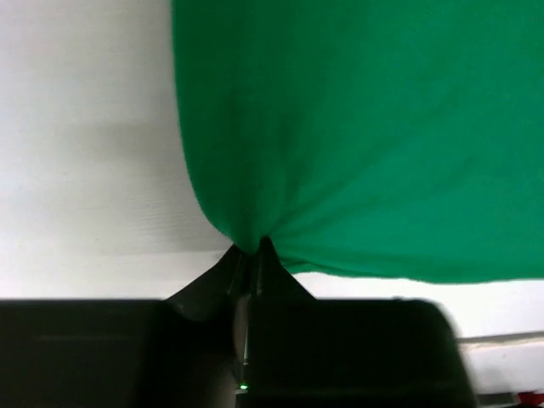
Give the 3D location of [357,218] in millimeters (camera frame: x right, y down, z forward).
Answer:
(46, 6, 167)

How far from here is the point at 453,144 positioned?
0.14m

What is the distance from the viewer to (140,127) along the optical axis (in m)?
0.10

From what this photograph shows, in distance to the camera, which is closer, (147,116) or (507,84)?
(147,116)

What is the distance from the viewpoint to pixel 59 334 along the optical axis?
3.3cm

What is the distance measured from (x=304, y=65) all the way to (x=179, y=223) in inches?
3.00

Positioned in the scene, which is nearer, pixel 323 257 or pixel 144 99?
pixel 144 99

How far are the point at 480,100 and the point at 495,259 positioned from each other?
0.406 feet

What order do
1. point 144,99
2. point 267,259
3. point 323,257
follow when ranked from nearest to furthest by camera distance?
point 144,99 → point 267,259 → point 323,257

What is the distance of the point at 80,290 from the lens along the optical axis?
180 mm

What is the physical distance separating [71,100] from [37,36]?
0.02 m

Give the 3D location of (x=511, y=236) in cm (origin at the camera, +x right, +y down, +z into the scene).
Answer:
(14.4, 1.7, 19.4)

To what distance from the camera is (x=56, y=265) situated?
0.16 meters

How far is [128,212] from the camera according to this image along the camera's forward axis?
0.13m

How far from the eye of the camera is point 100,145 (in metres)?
0.10

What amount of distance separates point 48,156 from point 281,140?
8.0 cm

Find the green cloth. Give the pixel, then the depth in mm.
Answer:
(356,127), 132 mm

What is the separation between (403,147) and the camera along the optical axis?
0.14 metres
